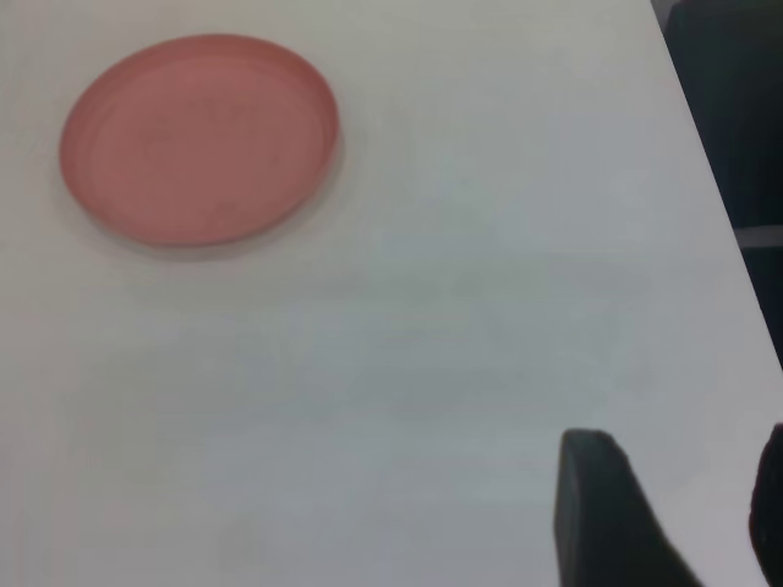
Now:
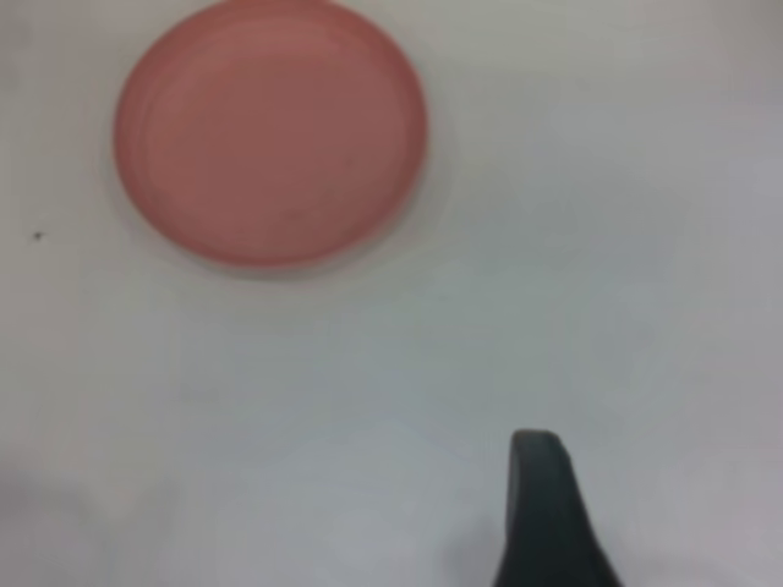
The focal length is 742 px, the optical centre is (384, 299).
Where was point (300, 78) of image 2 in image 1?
[216, 104]
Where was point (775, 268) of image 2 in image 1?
[642, 196]
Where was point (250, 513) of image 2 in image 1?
[204, 456]
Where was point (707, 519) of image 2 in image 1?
[623, 398]
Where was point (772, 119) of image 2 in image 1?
[618, 90]
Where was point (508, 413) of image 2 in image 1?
[433, 339]
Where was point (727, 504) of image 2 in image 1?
[638, 384]
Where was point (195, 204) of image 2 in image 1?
[130, 209]
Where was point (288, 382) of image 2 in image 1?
[229, 341]
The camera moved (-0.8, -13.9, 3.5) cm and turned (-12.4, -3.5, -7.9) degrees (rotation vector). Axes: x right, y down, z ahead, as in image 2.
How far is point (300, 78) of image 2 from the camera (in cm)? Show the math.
Same point in image 1: (216, 104)
Lens distortion: small
Without the rotation = (216, 104) rotated by (12.4, 3.5, 7.9) degrees = (292, -98)
Shift in y = -98 − 78 = -176 px
Pixels from centre = -98 − 299 = -397 px
Depth = (focal length × move down − pixels from centre × move ahead) ÷ shift = (742 × (-13.9) − (-397) × 3.5) ÷ (-176) = (-10313.8 − (-1389.5)) ÷ (-176) = -8924.3 ÷ (-176) = 50.7 cm
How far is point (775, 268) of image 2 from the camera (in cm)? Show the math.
Same point in image 1: (642, 196)
Lens distortion: small
Without the rotation = (642, 196) rotated by (12.4, 3.5, 7.9) degrees = (733, 64)
Shift in y = 64 − 268 = -204 px
Pixels from centre = 64 − 299 = -235 px
Depth = (focal length × move down − pixels from centre × move ahead) ÷ shift = (742 × (-13.9) − (-235) × 3.5) ÷ (-204) = (-10313.8 − (-822.5)) ÷ (-204) = -9491.3 ÷ (-204) = 46.5 cm
